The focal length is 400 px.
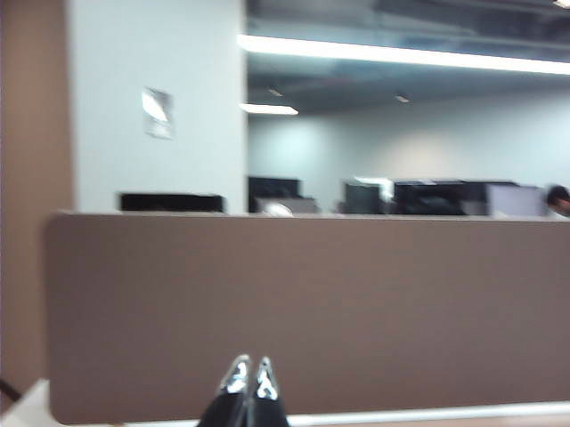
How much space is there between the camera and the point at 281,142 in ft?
17.481

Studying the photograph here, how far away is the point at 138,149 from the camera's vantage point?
2106mm

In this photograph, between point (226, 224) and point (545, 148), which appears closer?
point (226, 224)

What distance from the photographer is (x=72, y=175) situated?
1.837 metres

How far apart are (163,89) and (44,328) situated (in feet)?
5.949

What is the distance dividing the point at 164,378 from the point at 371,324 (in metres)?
0.345

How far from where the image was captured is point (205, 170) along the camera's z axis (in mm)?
2456

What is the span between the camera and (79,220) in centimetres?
61.7

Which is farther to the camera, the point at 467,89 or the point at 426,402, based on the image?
the point at 467,89

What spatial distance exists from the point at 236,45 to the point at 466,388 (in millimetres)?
2414

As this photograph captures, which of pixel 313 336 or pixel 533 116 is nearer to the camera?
pixel 313 336

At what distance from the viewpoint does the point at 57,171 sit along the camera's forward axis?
187.8 centimetres

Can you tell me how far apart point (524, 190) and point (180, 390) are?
302.1 centimetres

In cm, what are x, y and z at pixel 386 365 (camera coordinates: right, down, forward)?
(15.8, 25.2, 67.9)

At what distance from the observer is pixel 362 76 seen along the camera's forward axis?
5022 mm

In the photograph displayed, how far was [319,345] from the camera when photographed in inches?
26.16

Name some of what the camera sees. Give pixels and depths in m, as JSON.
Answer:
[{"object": "brown partition", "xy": [313, 312], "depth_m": 0.659}]

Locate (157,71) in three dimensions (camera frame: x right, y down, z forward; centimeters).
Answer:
(-71.8, -76.0, 215.4)
